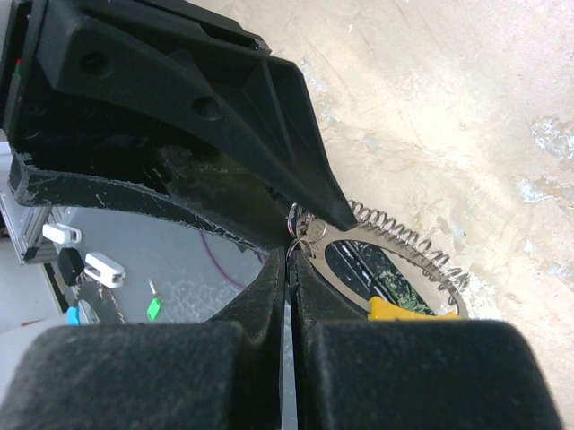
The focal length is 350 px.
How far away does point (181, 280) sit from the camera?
568 millimetres

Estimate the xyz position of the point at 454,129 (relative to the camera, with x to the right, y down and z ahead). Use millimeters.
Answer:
(157, -88, 340)

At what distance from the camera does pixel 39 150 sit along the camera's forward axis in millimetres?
118

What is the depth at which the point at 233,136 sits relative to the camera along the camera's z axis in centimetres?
12.3

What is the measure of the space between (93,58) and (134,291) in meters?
0.624

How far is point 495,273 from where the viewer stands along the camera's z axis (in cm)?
32.4

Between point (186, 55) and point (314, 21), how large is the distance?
368 millimetres

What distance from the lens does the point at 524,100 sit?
307mm

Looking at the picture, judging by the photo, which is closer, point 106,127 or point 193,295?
point 106,127

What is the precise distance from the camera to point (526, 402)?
0.098 ft

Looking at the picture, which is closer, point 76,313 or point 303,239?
point 303,239

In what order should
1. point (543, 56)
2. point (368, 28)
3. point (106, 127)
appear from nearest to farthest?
point (106, 127) < point (543, 56) < point (368, 28)

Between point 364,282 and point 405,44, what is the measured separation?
0.848 ft

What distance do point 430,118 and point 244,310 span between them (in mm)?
333

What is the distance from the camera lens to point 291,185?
0.137 m

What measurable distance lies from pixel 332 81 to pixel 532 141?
21.9 cm

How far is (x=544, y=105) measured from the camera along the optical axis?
11.75 inches

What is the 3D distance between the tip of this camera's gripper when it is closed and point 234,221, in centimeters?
2.8

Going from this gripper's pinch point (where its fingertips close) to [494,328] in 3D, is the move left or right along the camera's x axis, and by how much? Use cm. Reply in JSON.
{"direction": "right", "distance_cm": 2.1}

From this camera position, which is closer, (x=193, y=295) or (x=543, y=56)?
(x=543, y=56)

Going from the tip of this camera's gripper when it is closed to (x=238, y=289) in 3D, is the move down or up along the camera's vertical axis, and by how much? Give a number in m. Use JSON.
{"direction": "down", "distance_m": 0.084}

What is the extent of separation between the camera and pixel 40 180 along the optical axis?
11.9 cm

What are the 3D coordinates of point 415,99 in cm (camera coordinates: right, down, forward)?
(12.6, -12.3, 36.0)

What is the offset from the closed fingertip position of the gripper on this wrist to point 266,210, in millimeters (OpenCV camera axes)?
(-11, -20, 18)

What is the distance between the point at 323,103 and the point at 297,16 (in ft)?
0.398

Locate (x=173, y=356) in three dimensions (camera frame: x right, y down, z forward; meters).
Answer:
(-0.011, 0.013, 0.033)

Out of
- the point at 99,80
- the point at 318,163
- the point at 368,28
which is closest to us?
the point at 99,80
